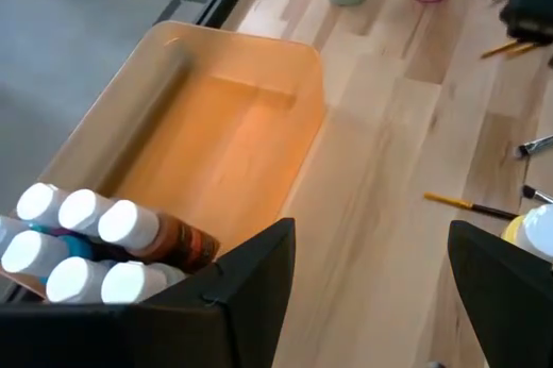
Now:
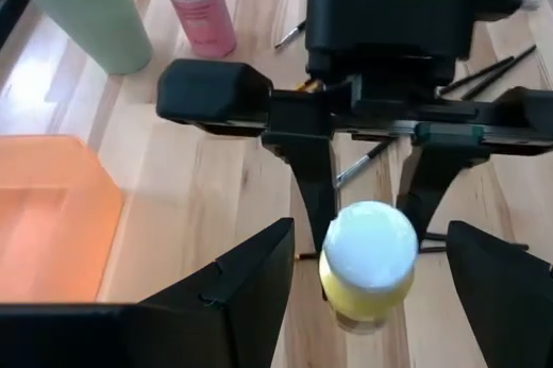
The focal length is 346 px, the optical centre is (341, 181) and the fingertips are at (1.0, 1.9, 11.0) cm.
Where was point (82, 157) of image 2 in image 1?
[314, 68]
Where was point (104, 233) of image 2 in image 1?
[308, 139]
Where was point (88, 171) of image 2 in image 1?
[314, 82]
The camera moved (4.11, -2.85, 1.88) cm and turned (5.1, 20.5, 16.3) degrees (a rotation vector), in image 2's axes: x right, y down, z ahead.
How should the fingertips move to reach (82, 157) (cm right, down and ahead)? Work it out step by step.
Same point in image 1: (314, 68)
Lens distortion: small
With the camera's turn undone = (314, 68) rotated by (-5.1, -20.5, -16.3) degrees = (153, 122)
Disparity in x = 153 − 82 = 71 px
Pixels from centre = 153 − 341 = -188 px
Depth = (focal length × move right − pixels from centre × move ahead) / disparity = (346 × 4.11 − (-188) × 1.88) / 71 = (1422.06 − (-353.44)) / 71 = 1775.5 / 71 = 25.0 cm
Right of the camera ≈ -19.0 cm
Down from the camera ≈ -1.8 cm
From the fingertips = (right, down, depth) − fingertips = (-19.0, -1.8, 25.0) − (1.0, 1.9, 11.0) = (-20.0, -3.7, 14.0) cm
Would the fingertips close on that exact spot? no
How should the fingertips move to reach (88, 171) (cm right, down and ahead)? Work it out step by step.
Same point in image 1: (314, 82)
Lens distortion: small
With the camera's turn undone = (314, 82) rotated by (-5.1, -20.5, -16.3) degrees = (158, 137)
Disparity in x = 158 − 88 = 70 px
Pixels from centre = 158 − 341 = -183 px
Depth = (focal length × move right − pixels from centre × move ahead) / disparity = (346 × 4.11 − (-183) × 1.88) / 70 = (1422.06 − (-344.04)) / 70 = 1766.1 / 70 = 25.2 cm
Right of the camera ≈ -18.7 cm
Down from the camera ≈ -0.8 cm
From the fingertips = (right, down, depth) − fingertips = (-18.7, -0.8, 25.2) − (1.0, 1.9, 11.0) = (-19.7, -2.7, 14.2) cm
Would the fingertips close on that exact spot? no
